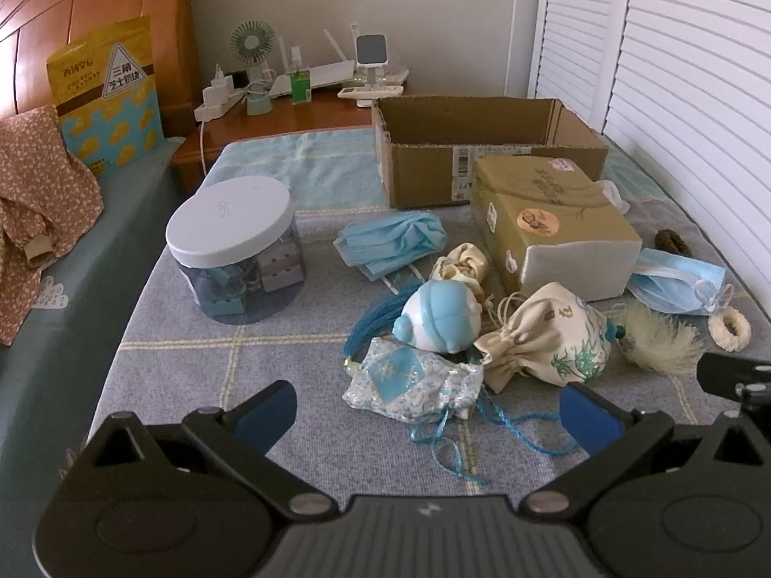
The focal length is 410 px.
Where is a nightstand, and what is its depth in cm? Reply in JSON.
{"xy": [282, 112], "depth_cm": 75.4}
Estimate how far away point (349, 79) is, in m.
0.826
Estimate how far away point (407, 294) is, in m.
0.293
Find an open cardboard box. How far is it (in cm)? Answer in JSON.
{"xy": [485, 148], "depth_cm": 34.4}
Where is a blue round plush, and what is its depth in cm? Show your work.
Location: (442, 317)
Edge pixels: (399, 314), (481, 318)
Apparent size = √((481 - 399)² + (318 - 314)²) = 82 px
Real size ≈ 4.9 cm
Distance from the camera = focal length × real size / apparent size = 410 × 4.9 / 82 = 24.5 cm
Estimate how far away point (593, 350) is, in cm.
22.3
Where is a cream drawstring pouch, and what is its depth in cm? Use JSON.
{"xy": [548, 344], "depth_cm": 23.6}
